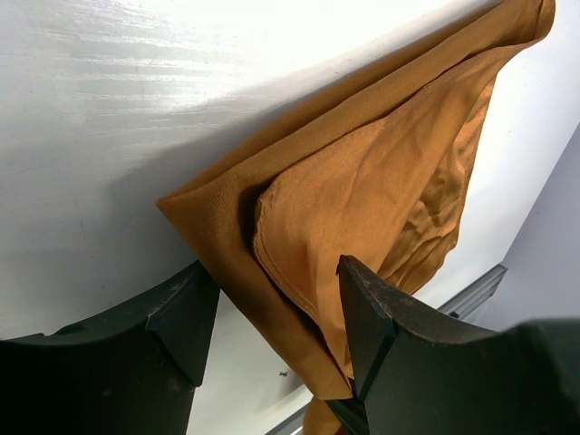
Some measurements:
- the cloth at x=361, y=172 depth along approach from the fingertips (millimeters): 47
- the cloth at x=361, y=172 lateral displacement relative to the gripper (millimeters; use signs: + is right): +40
